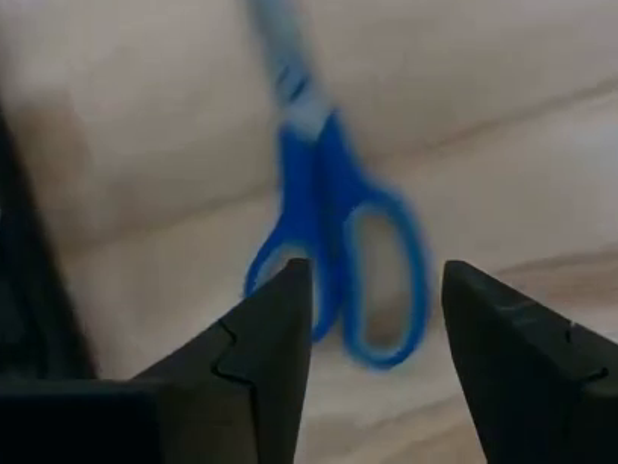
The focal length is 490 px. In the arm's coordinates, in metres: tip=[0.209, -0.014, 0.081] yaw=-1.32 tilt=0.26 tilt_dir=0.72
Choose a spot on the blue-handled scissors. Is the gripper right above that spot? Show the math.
Blue-handled scissors: at (329, 206)
Going straight down, the gripper lands at: (386, 218)
Error right in the picture ≈ -0.022 m
Error up in the picture ≈ 0.006 m
Picture right, in the arm's axes = (cos(yaw), sin(yaw)) = (cos(-1.32), sin(-1.32)) = (0.248, -0.969)
Picture up, in the arm's axes = (-sin(yaw), cos(yaw)) = (0.969, 0.248)
Move = error right × picture right + error up × picture up = -0.022 × (0.248, -0.969) + 0.006 × (0.969, 0.248) = (0.000, 0.023) m
Target = tip + move = (0.209, -0.014) + (0.000, 0.023) = (0.209, 0.009) m
Length of the move = √(0.000² + 0.023²) = 0.023 m
Lined up (within 0.02 m)? 0.023 ≥ 0.02, so no
